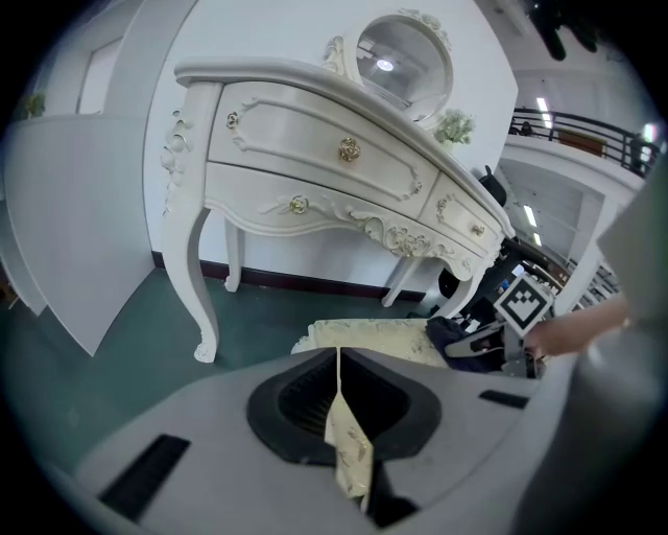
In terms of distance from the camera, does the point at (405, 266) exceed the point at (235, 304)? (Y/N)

Y

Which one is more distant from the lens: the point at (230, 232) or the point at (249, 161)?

the point at (230, 232)

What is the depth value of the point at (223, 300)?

665 mm

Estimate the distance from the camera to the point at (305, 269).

855 mm

